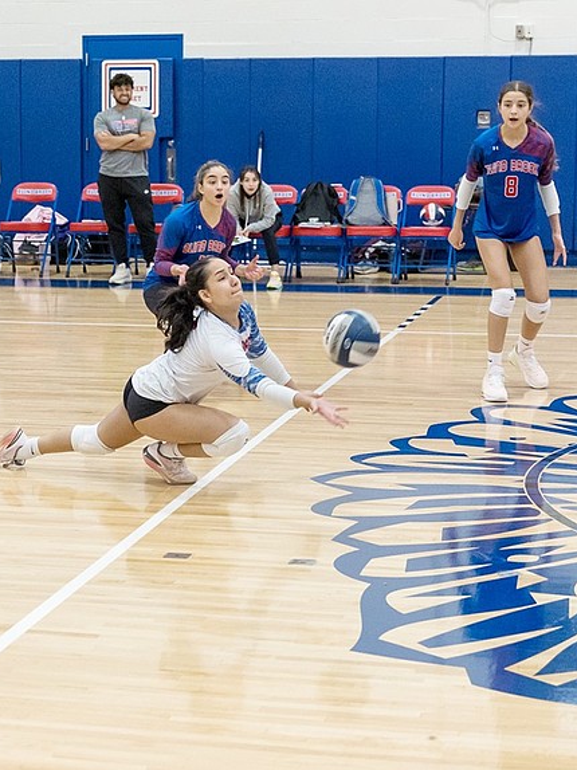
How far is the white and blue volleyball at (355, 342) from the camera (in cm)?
615.6
